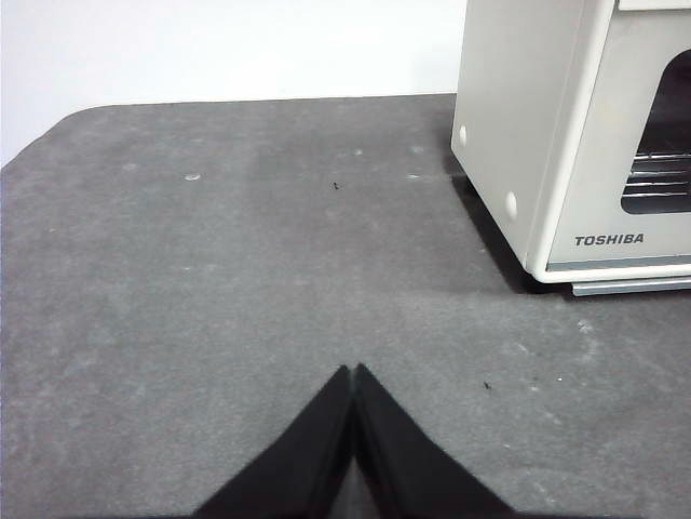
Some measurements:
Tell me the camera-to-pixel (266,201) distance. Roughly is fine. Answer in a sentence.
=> From where the picture was taken, pixel (266,201) is about 449 mm away.
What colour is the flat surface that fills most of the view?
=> The surface is dark grey.
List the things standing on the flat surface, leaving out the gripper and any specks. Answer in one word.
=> Oven
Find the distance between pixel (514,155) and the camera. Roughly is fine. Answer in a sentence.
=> In this image, the depth of pixel (514,155) is roughly 314 mm.
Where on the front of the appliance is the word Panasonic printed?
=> It says Toshiba, not Panasonic.
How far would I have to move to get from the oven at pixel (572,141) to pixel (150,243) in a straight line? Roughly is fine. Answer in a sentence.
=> The oven at pixel (572,141) and pixel (150,243) sit about 310 mm from each other.
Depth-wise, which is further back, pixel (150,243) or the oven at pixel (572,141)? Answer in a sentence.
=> Seen from the camera, of pixel (150,243) and the oven at pixel (572,141) the further one is pixel (150,243).
